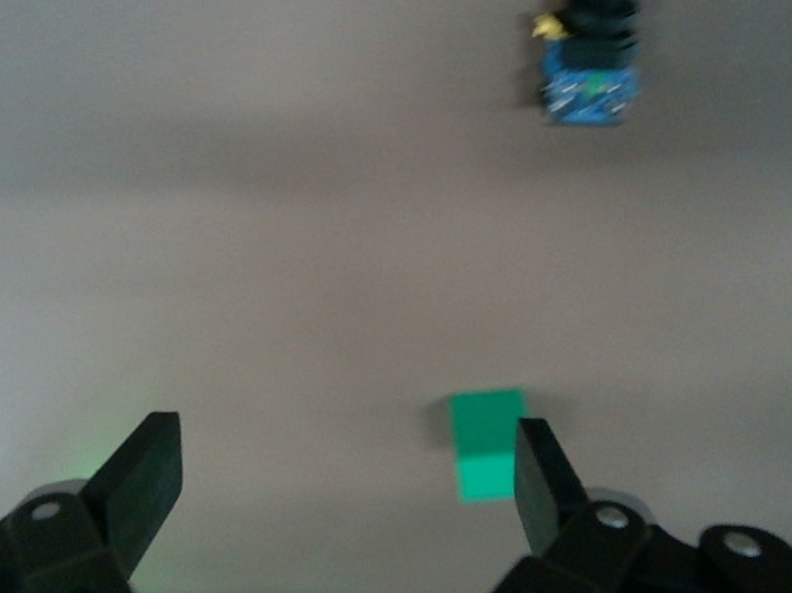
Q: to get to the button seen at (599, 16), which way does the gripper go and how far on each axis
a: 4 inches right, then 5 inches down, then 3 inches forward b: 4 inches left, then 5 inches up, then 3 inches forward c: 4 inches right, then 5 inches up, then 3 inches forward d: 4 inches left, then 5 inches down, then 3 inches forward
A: c
